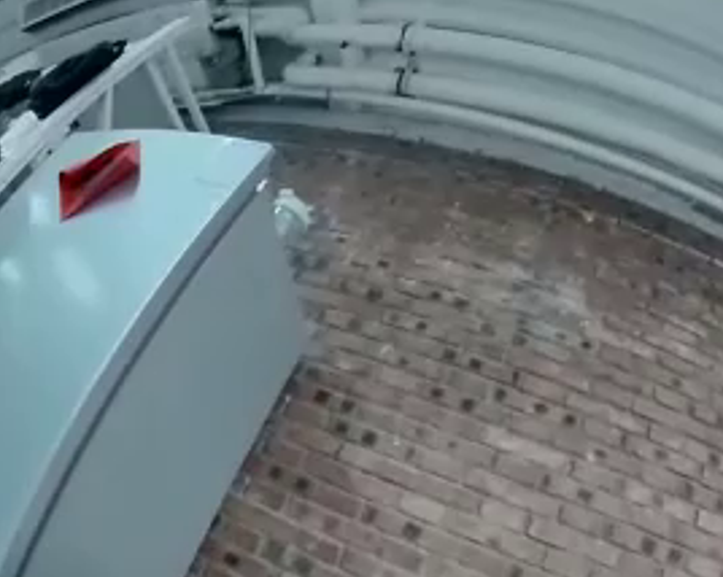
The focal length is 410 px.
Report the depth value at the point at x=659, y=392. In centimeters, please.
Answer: Estimated at 97.6 cm.
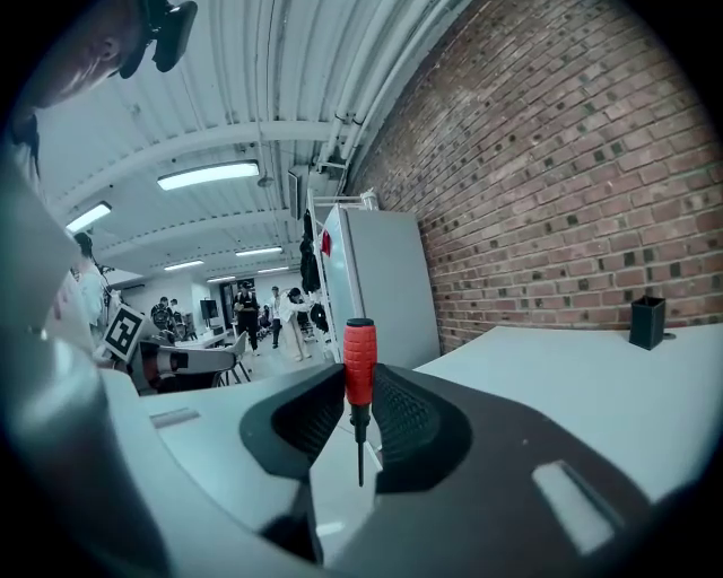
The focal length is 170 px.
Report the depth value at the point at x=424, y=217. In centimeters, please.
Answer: Estimated at 110.0 cm.
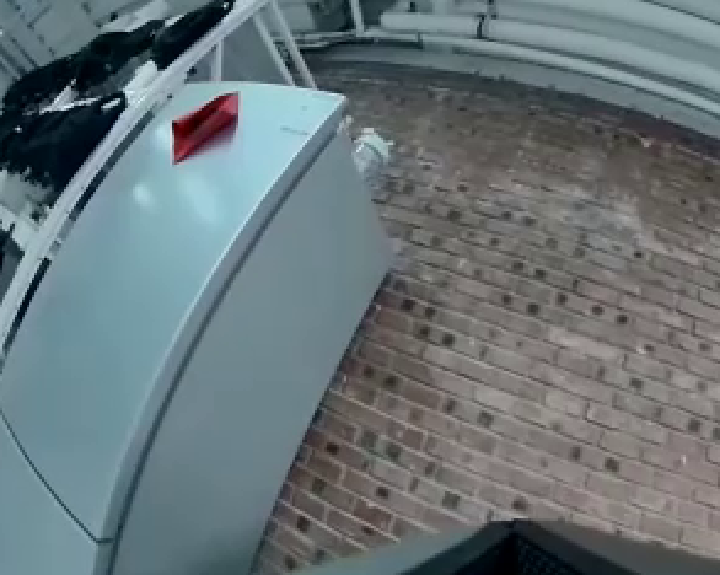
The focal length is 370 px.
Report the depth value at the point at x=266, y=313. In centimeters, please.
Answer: Estimated at 75.3 cm.
